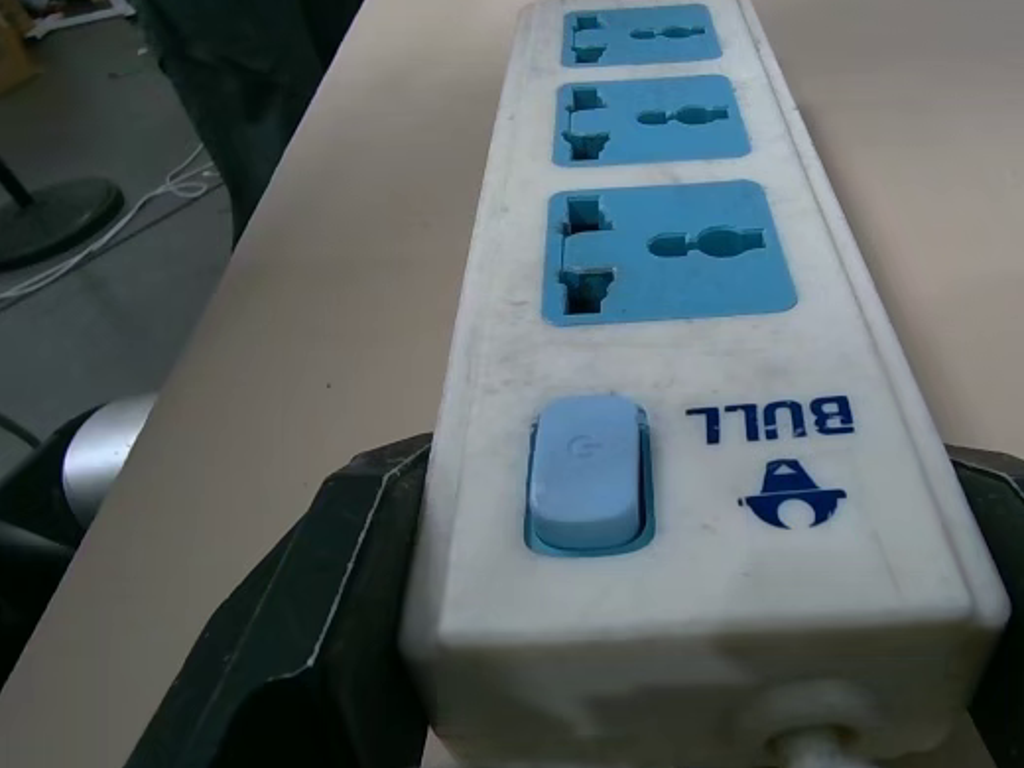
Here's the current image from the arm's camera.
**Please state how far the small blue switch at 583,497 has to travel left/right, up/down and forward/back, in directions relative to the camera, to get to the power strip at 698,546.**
right: 0.4 in, then down: 0.2 in, then back: 0.0 in

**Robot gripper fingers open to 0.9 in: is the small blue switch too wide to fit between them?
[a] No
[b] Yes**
[a]

